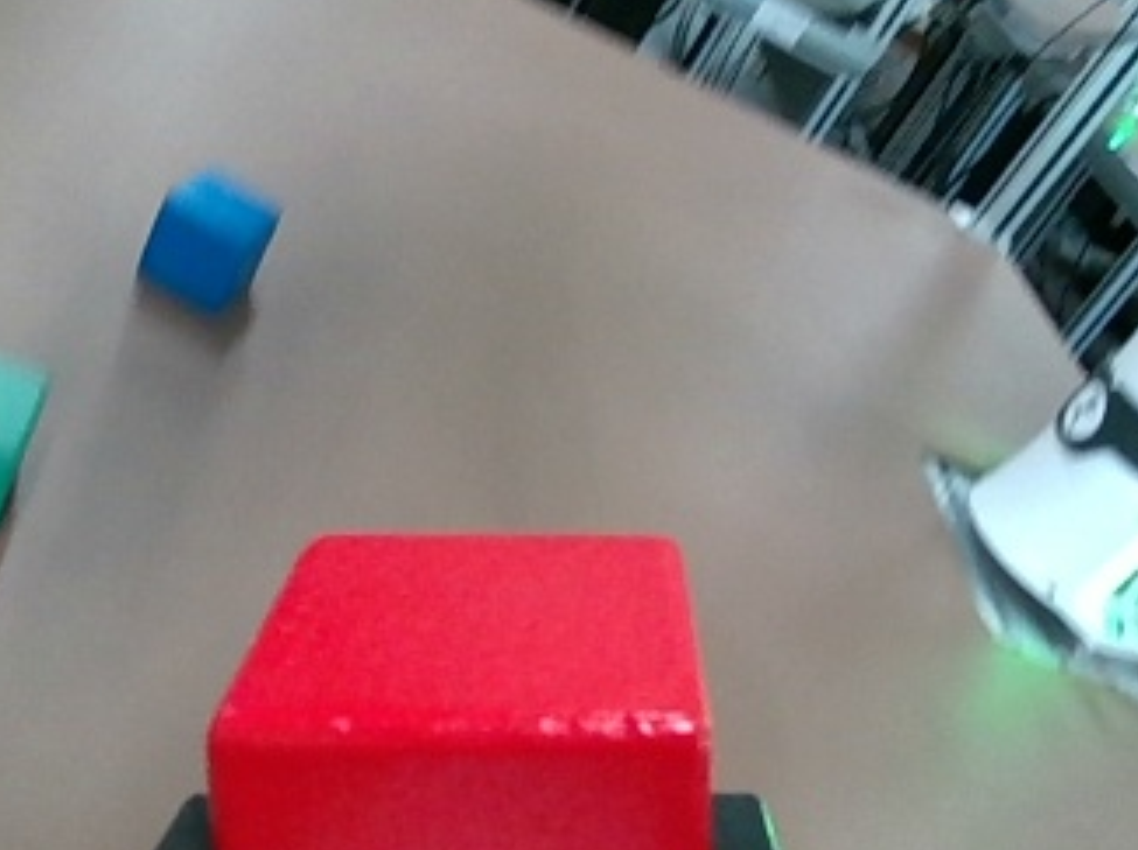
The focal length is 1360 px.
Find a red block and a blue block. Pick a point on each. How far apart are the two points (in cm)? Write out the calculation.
Red block: pixel (460, 792), depth ≈ 13.3 cm
Blue block: pixel (211, 232), depth ≈ 72.3 cm
Offset in the image plane ≈ 20.4 cm
Depth offset = 72.3 − 13.3 = 59.0 cm
Distance = √(offset in the image plane² + depth offset²) = √(20.4² + 59.0²) = 62.4 cm
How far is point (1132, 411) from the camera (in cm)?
90.3
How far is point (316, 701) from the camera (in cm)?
13.7
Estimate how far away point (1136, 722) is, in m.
0.88
